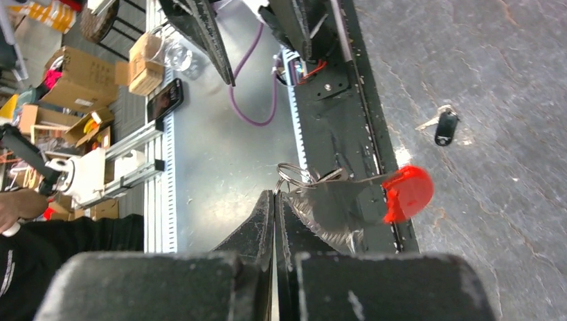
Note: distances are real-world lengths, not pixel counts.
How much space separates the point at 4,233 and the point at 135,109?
183.0cm

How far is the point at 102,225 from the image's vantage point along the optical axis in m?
1.00

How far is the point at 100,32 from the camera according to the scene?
1543 millimetres

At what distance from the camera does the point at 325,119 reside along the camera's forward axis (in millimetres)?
505

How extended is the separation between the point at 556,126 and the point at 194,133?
0.63 meters

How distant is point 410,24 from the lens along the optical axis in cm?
45.6

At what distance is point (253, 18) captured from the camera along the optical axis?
659 mm

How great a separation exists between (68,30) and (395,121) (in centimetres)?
483.7

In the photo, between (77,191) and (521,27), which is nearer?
(521,27)

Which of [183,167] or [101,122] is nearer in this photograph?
[183,167]

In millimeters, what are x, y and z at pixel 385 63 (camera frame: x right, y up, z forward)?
(159, 152, 467)

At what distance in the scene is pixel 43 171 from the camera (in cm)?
77.7

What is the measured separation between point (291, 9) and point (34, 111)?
3.28m

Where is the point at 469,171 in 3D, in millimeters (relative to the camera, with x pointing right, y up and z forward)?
(234, -14, 377)

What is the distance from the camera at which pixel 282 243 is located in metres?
0.08

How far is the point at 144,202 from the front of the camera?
0.76 meters

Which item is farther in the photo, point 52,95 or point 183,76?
point 52,95
